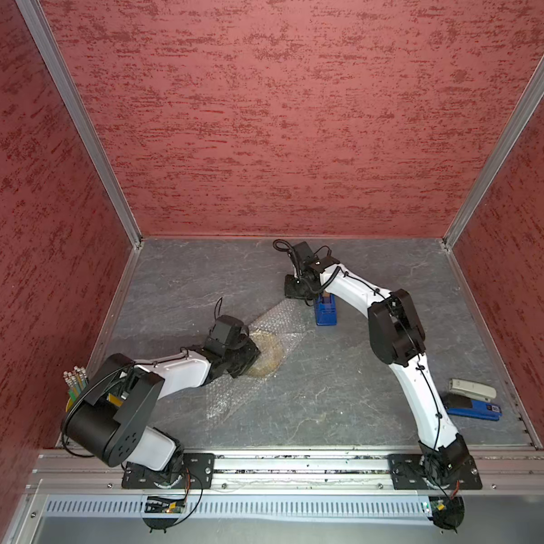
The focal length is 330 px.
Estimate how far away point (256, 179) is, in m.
1.06
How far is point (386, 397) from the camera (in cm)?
87.1
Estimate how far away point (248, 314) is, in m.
1.03
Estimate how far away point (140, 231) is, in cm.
125.4
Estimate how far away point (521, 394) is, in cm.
91.7
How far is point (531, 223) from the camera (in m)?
0.88
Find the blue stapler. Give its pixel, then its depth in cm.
(479, 410), 81.9 cm
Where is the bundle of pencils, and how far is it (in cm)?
(75, 379), 71.5 cm
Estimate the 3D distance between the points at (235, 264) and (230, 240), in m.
0.12
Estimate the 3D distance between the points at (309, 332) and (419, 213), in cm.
59.6
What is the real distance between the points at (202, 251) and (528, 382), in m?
1.07
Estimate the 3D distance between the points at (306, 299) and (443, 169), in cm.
60.3
